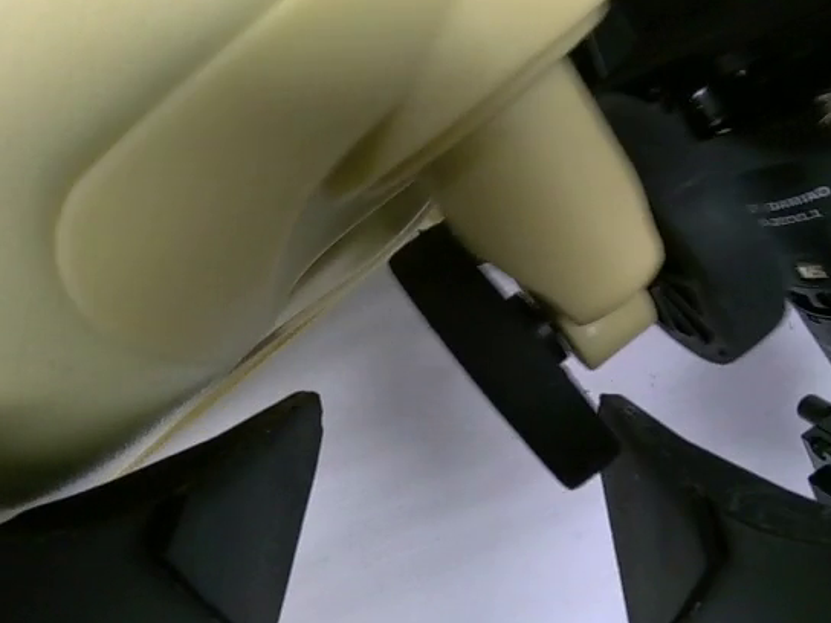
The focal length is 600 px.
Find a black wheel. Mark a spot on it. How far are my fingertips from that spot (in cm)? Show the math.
Where the fingertips would meet: at (455, 406), depth ≈ 14.9 cm
Black wheel: at (504, 356), depth ≈ 10.3 cm
Ahead = object depth - fingertip depth = 10.3 - 14.9 = -4.6 cm
Right of the fingertips ≈ 1.0 cm
Down from the fingertips ≈ -1.4 cm
Distance = √(ahead² + right² + down²) = √((-4.6)² + 1.0² + (-1.4)²) = 4.9 cm
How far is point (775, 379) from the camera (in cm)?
33.2
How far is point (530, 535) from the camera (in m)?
0.33
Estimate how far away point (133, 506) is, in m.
0.08
